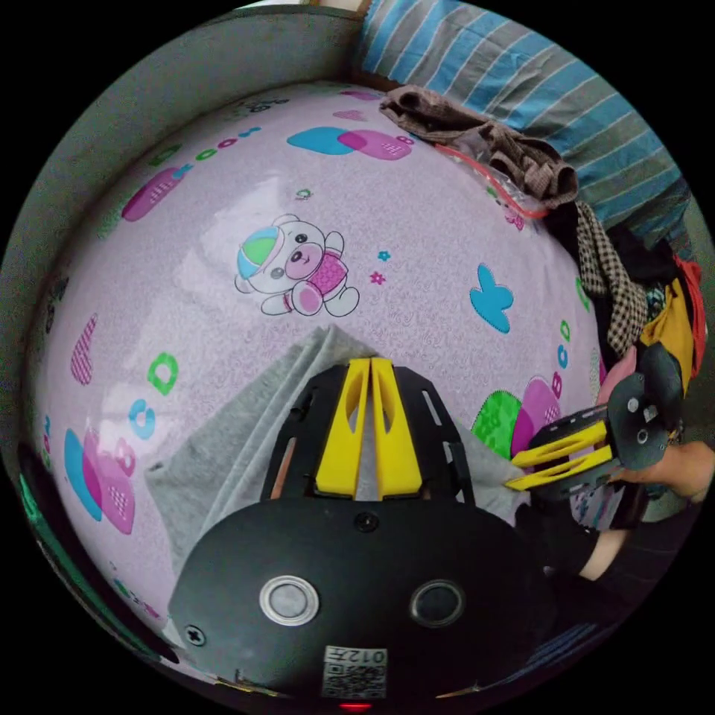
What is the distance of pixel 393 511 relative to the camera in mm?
49

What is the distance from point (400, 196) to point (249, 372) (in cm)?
31.0

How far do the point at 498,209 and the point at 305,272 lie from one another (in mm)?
413

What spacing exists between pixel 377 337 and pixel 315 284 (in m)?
0.084

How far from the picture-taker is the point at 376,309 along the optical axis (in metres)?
0.212

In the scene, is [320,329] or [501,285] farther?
[501,285]

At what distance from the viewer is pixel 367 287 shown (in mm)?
214

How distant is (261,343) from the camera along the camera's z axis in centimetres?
18.7

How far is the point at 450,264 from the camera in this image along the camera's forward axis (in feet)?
0.794

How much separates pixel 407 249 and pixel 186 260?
0.894 ft

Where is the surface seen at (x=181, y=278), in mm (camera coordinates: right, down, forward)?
(-208, -100, 178)

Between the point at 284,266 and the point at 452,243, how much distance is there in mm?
226

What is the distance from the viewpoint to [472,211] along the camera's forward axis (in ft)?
0.905

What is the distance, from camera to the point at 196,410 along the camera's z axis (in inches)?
6.48

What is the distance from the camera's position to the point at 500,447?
8.58 inches

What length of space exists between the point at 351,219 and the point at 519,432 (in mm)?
355

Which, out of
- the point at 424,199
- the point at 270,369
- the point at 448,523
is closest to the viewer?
the point at 448,523

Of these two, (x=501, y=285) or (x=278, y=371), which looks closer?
(x=278, y=371)

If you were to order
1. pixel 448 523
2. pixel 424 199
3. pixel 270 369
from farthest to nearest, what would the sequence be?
pixel 424 199
pixel 270 369
pixel 448 523

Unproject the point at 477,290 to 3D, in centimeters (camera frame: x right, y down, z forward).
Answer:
(15.7, -9.8, 24.5)

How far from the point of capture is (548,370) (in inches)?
10.12

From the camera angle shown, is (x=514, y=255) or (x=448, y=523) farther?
(x=514, y=255)

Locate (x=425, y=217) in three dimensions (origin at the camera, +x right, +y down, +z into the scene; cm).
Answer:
(9.4, -20.9, 24.8)
